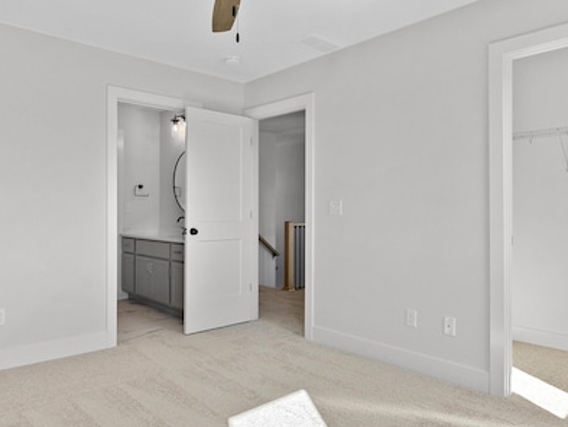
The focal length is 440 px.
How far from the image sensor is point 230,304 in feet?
14.3

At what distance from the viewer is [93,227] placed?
3520 mm

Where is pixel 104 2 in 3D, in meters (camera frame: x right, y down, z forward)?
(-1.17, -1.37, 2.76)

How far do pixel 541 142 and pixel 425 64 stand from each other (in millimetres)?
1395

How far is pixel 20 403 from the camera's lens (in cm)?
250

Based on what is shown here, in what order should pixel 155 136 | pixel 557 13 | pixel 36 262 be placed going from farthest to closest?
pixel 155 136, pixel 36 262, pixel 557 13

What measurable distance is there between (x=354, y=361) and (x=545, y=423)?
1270 mm

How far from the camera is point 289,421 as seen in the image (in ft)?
7.86

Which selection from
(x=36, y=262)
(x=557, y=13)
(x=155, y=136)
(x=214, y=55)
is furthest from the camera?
(x=155, y=136)

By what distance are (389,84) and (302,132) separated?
3.31m

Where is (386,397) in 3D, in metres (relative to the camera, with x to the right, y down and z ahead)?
(0.62, 1.12, 2.77)

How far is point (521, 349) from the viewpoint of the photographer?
3.77 m

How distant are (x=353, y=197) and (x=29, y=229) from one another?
2.54 m

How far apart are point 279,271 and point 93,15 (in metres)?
4.44

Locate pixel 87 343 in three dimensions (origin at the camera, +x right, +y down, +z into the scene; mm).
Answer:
(-1604, 1057, 3467)

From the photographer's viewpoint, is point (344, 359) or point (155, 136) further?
point (155, 136)

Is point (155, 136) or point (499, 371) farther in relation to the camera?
point (155, 136)

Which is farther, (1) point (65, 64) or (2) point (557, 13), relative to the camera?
(1) point (65, 64)

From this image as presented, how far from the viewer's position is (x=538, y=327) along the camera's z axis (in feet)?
12.8

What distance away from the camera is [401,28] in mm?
3343

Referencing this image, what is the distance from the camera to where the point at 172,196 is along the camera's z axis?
5.74 metres

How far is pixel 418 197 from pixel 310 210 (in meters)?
1.02

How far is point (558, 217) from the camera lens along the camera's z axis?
3.81 metres
